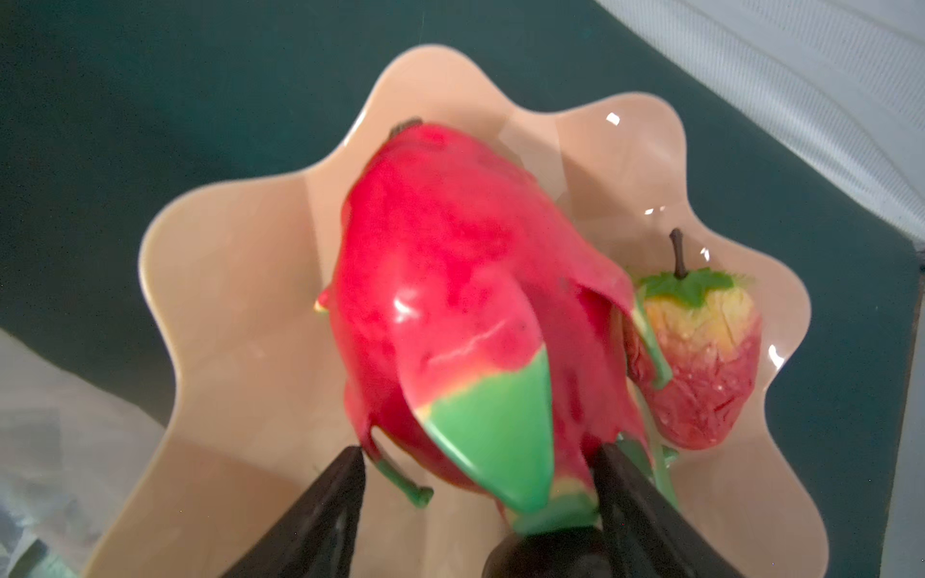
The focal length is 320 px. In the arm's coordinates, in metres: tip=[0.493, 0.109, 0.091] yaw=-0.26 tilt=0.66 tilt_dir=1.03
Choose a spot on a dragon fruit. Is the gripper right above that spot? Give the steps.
Dragon fruit: pixel (451, 300)
Going straight down, the gripper lands at: (468, 465)
Offset right in the image ≈ -0.010 m
Offset up in the image ≈ 0.042 m
Image right, in the arm's axes = (cos(yaw), sin(yaw)) = (cos(-0.26), sin(-0.26)) = (0.966, -0.257)
Image up, in the arm's axes = (-sin(yaw), cos(yaw)) = (0.257, 0.966)
Move = offset right × image right + offset up × image up = -0.010 × (0.966, -0.257) + 0.042 × (0.257, 0.966) = (0.001, 0.043) m
Target = tip + move = (0.493, 0.109) + (0.001, 0.043) = (0.494, 0.152) m
Length of the move = √(0.001² + 0.043²) = 0.043 m
Lined up (within 0.02 m)? 0.043 ≥ 0.02, so no
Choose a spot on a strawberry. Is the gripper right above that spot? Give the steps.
Strawberry: pixel (701, 360)
Going straight down, the gripper lands at: (468, 465)
Offset right in the image ≈ 0.105 m
Offset up in the image ≈ 0.026 m
Image right, in the arm's axes = (cos(yaw), sin(yaw)) = (cos(-0.26), sin(-0.26)) = (0.966, -0.257)
Image up, in the arm's axes = (-sin(yaw), cos(yaw)) = (0.257, 0.966)
Move = offset right × image right + offset up × image up = 0.105 × (0.966, -0.257) + 0.026 × (0.257, 0.966) = (0.108, -0.002) m
Target = tip + move = (0.493, 0.109) + (0.108, -0.002) = (0.601, 0.107) m
Length of the move = √(0.108² + (-0.002)²) = 0.108 m
Lined up (within 0.02 m)? 0.108 ≥ 0.02, so no
